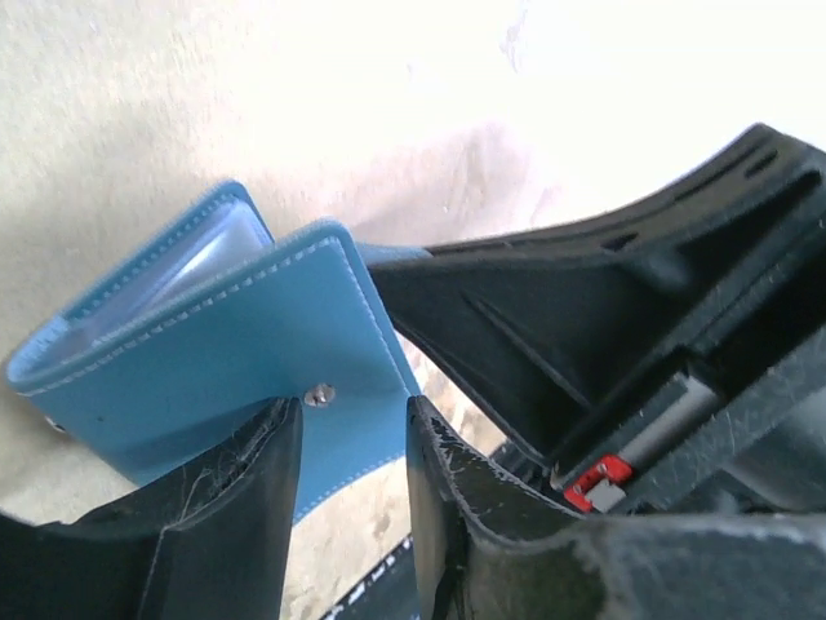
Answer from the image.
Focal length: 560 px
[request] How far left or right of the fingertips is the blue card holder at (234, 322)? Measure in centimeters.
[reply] left by 2.4 centimetres
